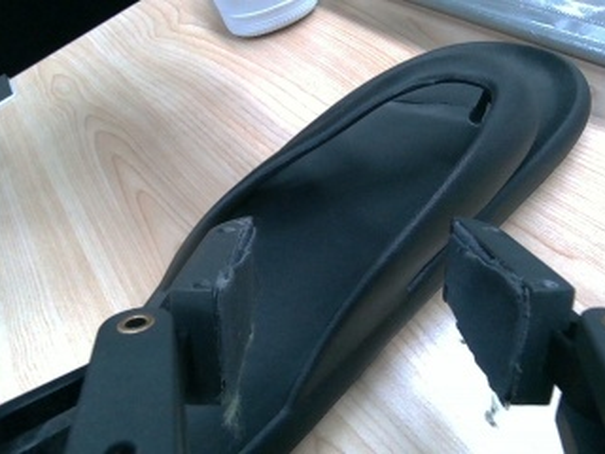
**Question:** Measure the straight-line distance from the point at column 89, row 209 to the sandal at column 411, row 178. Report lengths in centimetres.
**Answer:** 20.4 centimetres

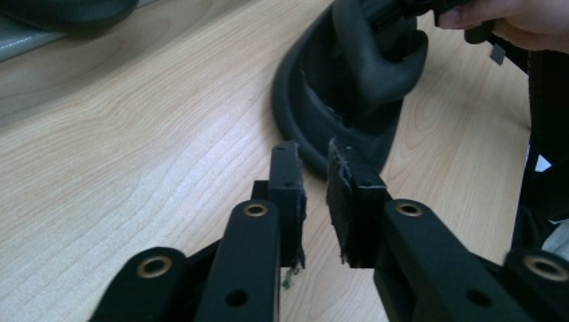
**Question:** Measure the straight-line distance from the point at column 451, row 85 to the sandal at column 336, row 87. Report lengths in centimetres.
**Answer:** 19.2 centimetres

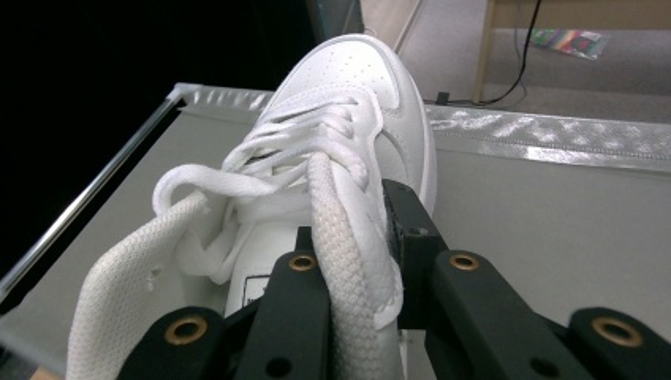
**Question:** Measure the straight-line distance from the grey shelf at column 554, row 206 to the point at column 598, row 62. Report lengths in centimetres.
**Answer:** 169.1 centimetres

